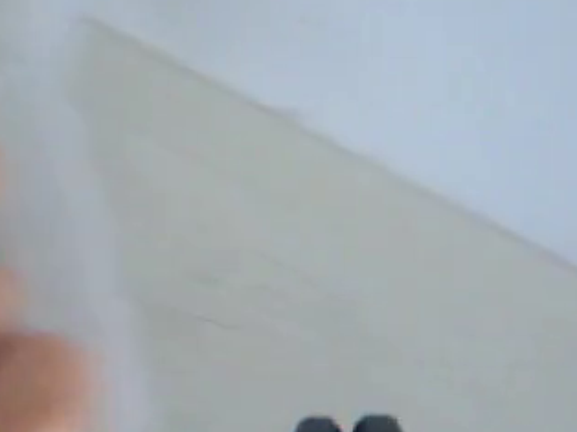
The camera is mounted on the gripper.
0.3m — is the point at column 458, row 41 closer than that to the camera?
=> no
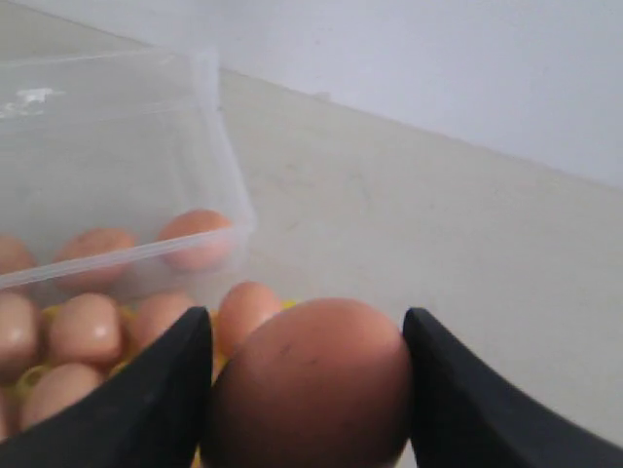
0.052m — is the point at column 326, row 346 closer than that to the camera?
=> no
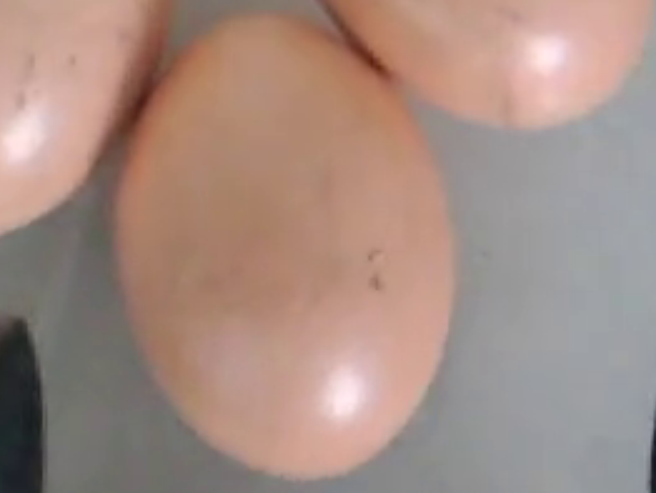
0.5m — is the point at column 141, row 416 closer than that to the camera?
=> yes
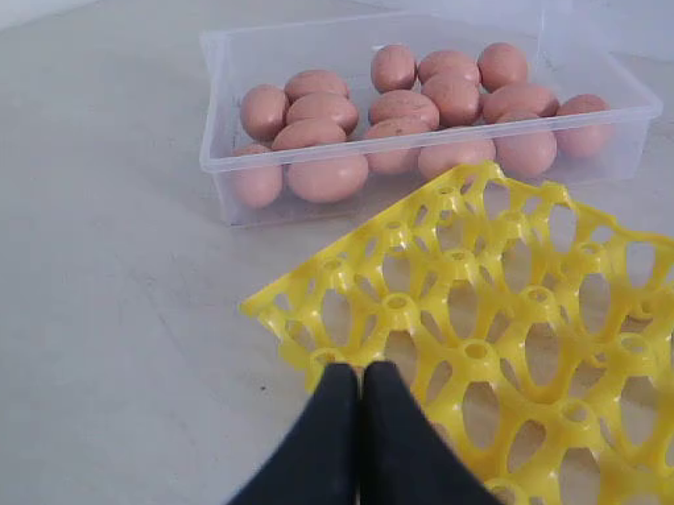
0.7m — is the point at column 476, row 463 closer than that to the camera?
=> yes
